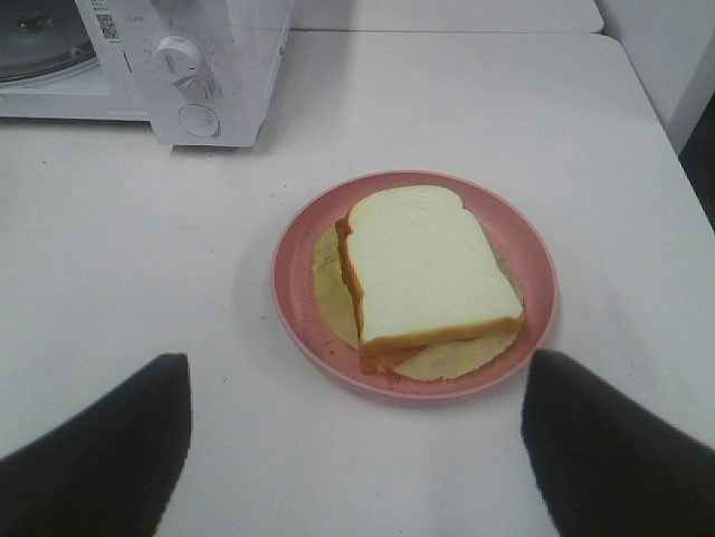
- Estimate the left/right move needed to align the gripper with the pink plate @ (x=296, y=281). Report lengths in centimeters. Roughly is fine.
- left: 4 cm
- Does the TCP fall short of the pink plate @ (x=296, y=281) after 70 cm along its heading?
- no
